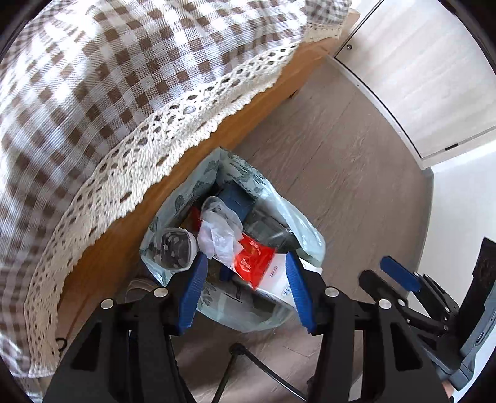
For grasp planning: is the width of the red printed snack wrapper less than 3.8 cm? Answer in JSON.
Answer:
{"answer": false}
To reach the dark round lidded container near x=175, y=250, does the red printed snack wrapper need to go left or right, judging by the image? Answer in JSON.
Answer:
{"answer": "left"}
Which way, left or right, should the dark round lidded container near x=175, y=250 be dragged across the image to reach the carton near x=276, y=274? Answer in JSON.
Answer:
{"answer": "right"}
